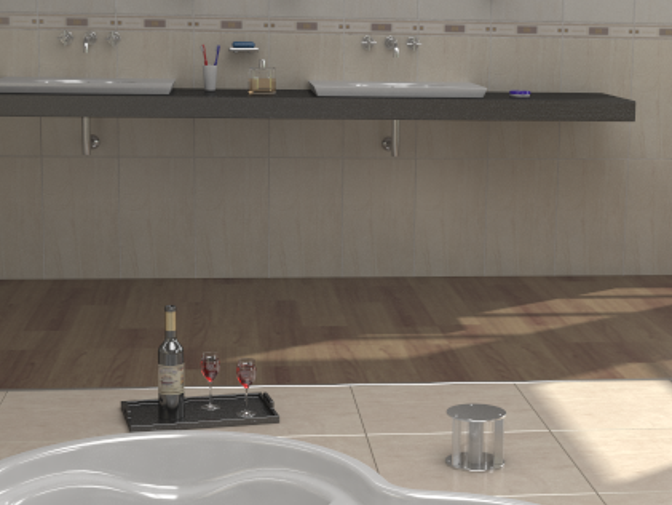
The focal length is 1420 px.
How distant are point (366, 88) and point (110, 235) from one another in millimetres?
1246

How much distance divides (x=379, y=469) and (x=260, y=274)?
2490mm

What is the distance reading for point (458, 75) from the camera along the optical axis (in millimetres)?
5828

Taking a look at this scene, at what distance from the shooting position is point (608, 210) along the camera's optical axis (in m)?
5.97

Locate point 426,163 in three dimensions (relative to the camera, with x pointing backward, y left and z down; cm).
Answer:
(-588, -38, -37)

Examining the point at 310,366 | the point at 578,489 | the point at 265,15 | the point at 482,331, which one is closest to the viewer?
the point at 578,489

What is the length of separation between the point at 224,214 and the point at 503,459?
8.38 feet

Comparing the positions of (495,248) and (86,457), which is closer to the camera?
(86,457)

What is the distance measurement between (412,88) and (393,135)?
244 mm

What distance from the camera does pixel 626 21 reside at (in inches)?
230

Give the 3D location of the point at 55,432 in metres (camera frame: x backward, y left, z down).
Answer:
(-3.78, 0.74, 0.47)

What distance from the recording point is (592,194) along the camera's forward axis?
19.5 feet

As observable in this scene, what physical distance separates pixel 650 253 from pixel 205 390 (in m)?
2.55

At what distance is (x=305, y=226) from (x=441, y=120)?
712 mm

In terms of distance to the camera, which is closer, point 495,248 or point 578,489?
point 578,489

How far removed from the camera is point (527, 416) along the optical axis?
3941 mm

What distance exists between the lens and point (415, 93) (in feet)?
17.8

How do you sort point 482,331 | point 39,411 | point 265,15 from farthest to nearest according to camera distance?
point 265,15, point 482,331, point 39,411

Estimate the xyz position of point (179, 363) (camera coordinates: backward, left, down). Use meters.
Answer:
(-3.85, 0.42, 0.30)

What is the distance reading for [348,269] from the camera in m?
5.93

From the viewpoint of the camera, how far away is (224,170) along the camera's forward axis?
5821 mm

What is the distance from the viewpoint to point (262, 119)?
5.79 metres
